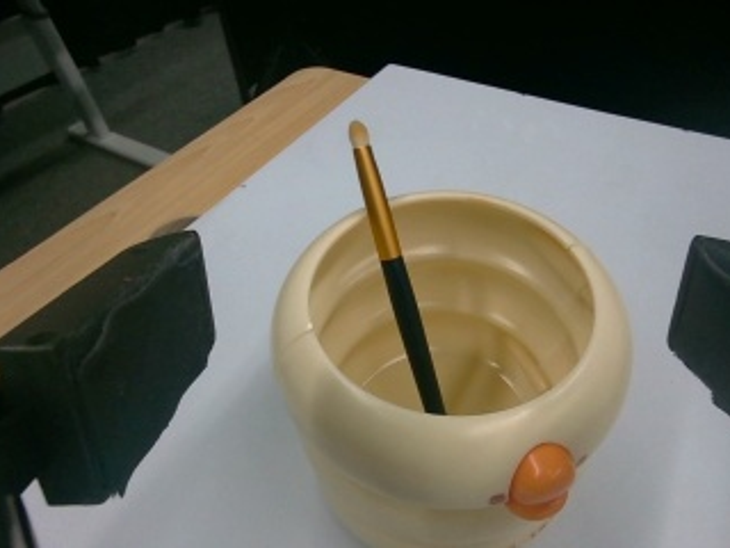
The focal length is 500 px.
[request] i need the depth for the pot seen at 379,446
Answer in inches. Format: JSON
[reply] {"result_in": 4.5}
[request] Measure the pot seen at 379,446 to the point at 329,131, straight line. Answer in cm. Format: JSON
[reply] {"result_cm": 30.9}
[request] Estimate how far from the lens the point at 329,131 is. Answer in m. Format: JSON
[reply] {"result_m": 0.383}
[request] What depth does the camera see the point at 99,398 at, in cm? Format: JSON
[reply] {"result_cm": 6.7}
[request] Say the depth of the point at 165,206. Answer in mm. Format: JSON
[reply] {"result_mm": 365}
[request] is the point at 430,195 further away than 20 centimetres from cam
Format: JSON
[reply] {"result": false}
